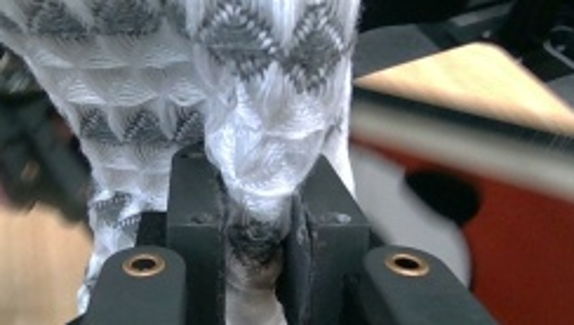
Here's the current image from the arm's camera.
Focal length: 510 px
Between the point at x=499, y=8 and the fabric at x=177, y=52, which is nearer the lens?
the fabric at x=177, y=52
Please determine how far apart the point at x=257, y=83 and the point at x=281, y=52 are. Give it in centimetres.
0.5 centimetres
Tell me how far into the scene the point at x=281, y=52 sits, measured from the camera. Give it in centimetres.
7.0 centimetres
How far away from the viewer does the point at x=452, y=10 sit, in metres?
1.482 metres
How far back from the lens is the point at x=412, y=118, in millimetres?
146 millimetres
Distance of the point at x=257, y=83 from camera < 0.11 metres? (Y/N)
Y
